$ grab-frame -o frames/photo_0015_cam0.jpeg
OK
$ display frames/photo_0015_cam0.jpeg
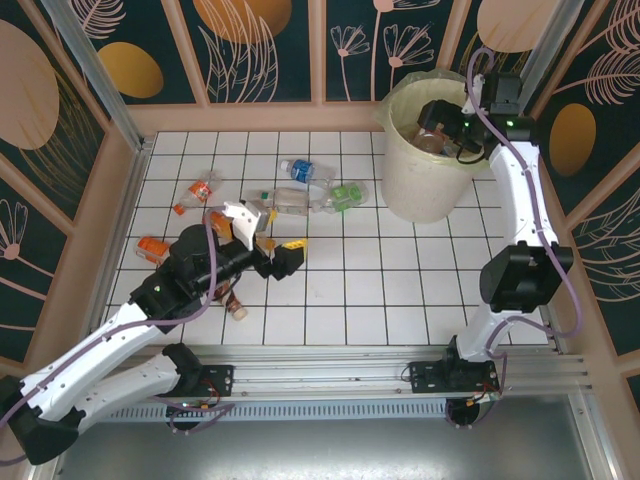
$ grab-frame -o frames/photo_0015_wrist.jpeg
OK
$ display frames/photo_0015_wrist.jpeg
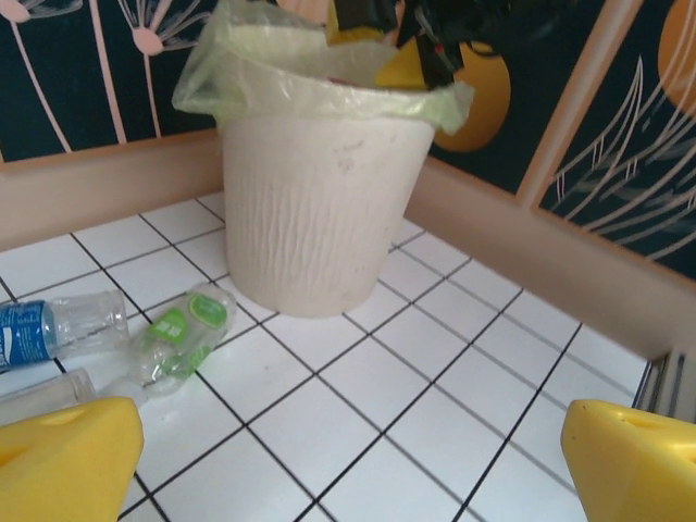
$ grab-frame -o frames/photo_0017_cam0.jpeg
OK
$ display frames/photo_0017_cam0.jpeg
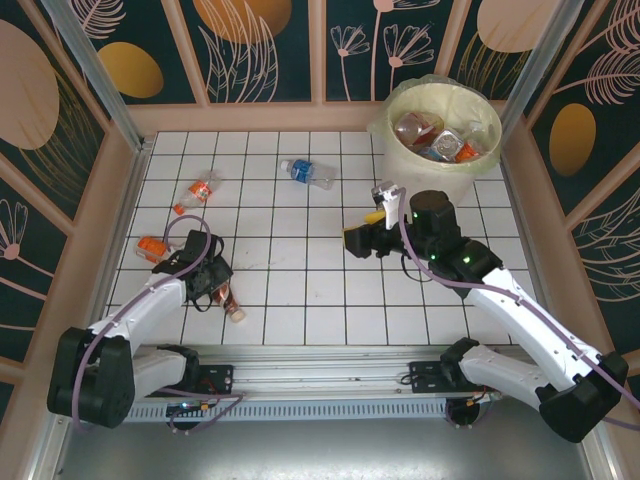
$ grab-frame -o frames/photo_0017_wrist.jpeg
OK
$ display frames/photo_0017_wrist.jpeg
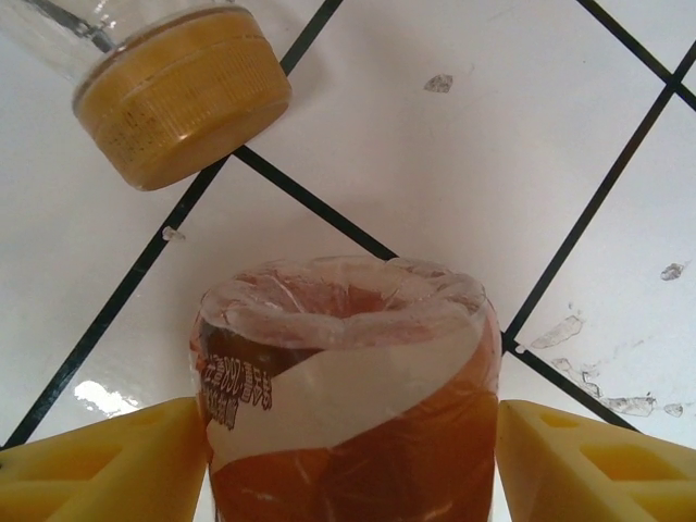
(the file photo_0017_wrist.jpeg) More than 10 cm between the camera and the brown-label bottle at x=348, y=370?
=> No
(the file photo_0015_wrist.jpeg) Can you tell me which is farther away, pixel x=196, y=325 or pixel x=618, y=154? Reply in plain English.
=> I'd go with pixel x=618, y=154.
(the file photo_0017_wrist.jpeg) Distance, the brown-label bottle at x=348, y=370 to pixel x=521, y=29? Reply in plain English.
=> roughly 11.8 cm
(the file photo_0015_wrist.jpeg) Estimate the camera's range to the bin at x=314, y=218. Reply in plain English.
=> The camera is 44.5 cm from the bin at x=314, y=218.
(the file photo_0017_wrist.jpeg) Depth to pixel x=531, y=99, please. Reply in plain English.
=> Depth: 12.9 cm.
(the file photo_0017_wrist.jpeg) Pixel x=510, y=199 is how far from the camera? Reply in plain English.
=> Looks like 13.0 cm.
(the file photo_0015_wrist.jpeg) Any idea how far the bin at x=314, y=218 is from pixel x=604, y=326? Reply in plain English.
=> Close to 55.7 cm.
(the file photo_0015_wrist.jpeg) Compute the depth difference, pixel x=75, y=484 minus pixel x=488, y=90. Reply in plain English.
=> Approximately -63.2 cm.
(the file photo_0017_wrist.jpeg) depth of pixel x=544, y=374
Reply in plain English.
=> Around 13.5 cm.
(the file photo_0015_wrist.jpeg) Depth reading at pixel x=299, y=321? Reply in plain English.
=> Pixel x=299, y=321 sits about 55.5 cm away.
